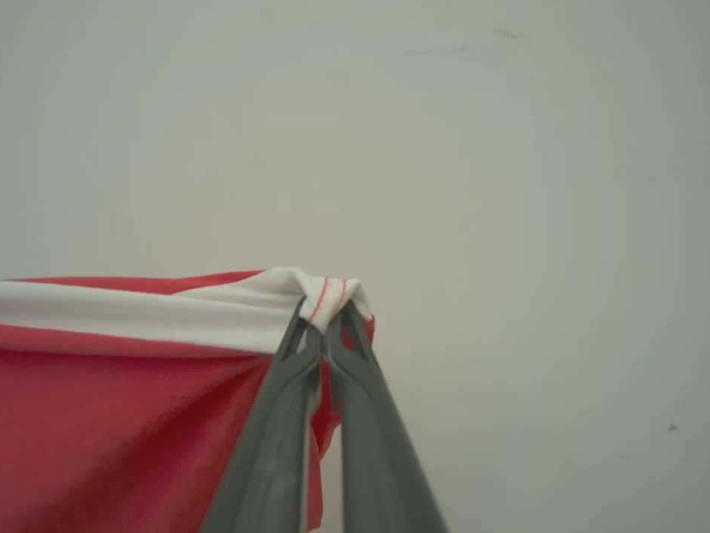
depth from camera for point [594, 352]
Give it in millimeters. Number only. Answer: 321
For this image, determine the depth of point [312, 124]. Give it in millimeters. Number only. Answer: 427
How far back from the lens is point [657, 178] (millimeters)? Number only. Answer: 359
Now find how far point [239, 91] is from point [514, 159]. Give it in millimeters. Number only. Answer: 319
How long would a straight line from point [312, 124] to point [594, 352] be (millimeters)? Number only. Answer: 366
